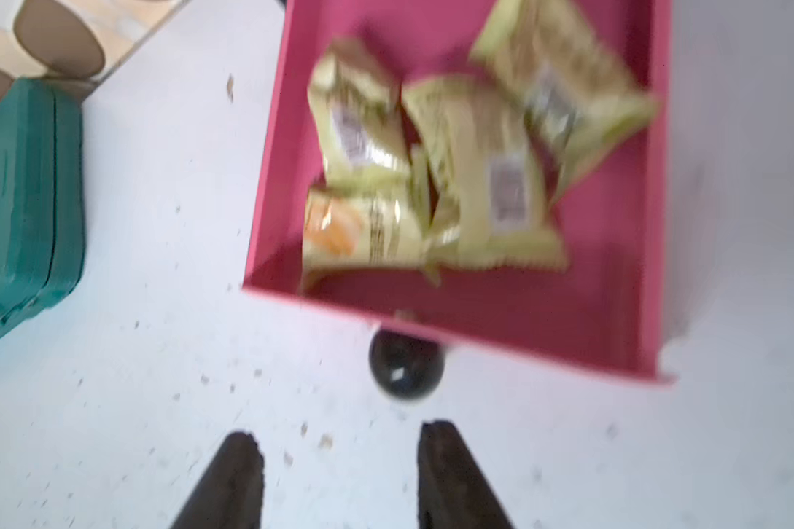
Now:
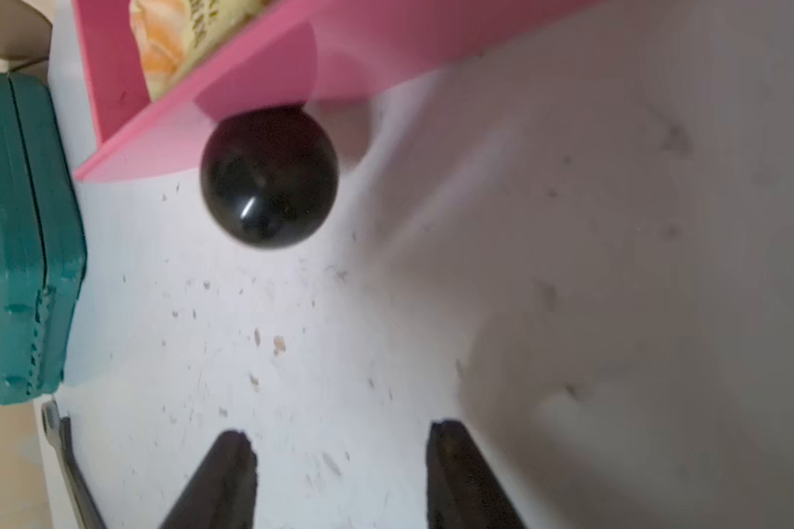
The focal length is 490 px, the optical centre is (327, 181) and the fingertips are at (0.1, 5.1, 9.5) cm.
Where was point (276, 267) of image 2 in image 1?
[344, 388]
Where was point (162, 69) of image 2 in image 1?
[322, 244]
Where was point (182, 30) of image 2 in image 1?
[357, 239]
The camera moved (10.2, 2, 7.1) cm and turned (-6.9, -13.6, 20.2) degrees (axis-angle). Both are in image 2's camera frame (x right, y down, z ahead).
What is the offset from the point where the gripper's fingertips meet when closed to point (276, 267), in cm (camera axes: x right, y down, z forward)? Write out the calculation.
In image 1: (344, 388)
Lens distortion: small
With the camera's turn undone = (344, 388) rotated by (6.9, 13.6, -20.2) degrees = (521, 292)
Shift in x = 521 - 276 = 245 px
Pixels from centre = 521 - 327 = 194 px
Depth = (focal length * move right - pixels from centre * move ahead) / shift = (490 * 10.2 - 194 * 7.1) / 245 = (4998 - 1377.4) / 245 = 3620.6 / 245 = 14.8 cm
Right of the camera ~ -1.5 cm
Down from the camera ~ 2.4 cm
From the fingertips = (right, down, depth) - fingertips = (-1.5, 2.4, 14.8) - (0.1, 5.1, 9.5) = (-1.6, -2.7, 5.3) cm
Between the fingers? no
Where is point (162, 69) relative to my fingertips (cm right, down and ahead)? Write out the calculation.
In image 1: (322, 244)
Lens distortion: small
With the camera's turn undone = (322, 244) rotated by (6.9, 13.6, -20.2) degrees = (450, 164)
Shift in x = 450 - 162 = 288 px
Pixels from centre = 450 - 327 = 123 px
Depth = (focal length * move right - pixels from centre * move ahead) / shift = (490 * 10.2 - 123 * 7.1) / 288 = (4998 - 873.3) / 288 = 4124.7 / 288 = 14.3 cm
Right of the camera ~ -4.8 cm
Down from the camera ~ -3.0 cm
From the fingertips = (right, down, depth) - fingertips = (-4.8, -3.0, 14.3) - (0.1, 5.1, 9.5) = (-4.9, -8.1, 4.8) cm
Between the fingers? no
